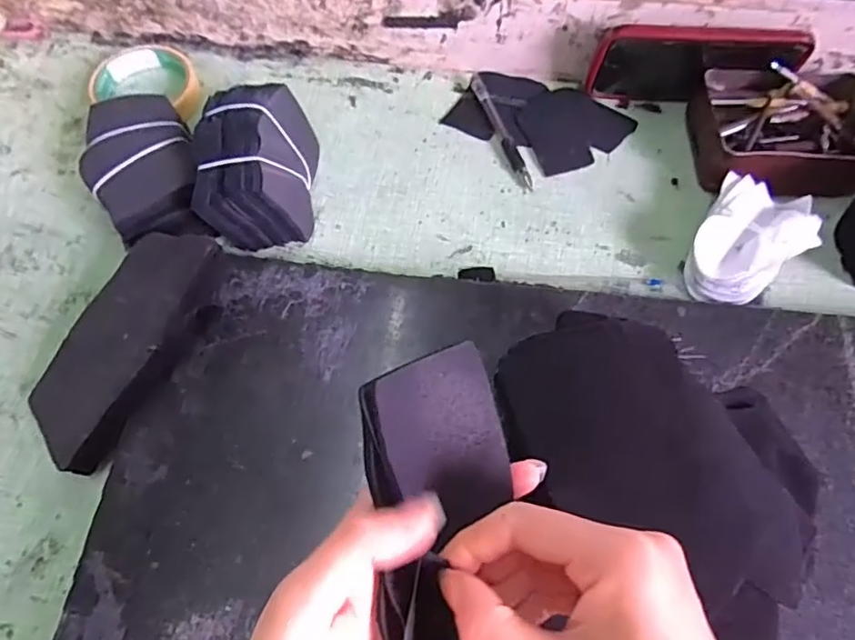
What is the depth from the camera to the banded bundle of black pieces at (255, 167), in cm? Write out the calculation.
Edge pixels: (255, 84), (255, 251)
Actual size parallel to the image plane ≈ 12.6 cm
Size in pixels = 251 − 84 = 167 px
Focal length ≈ 580 px
Depth = focal length × actual size / size in pixels = 580 × 12.6 / 167 = 43.8 cm
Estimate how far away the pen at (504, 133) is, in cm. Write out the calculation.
Edge pixels: (472, 75), (531, 190)
Actual size parallel to the image plane ≈ 10.9 cm
Size in pixels = √((531 − 472)² + (190 − 75)²) = 129 px
Depth = focal length × actual size / size in pixels = 580 × 10.9 / 129 = 49.0 cm
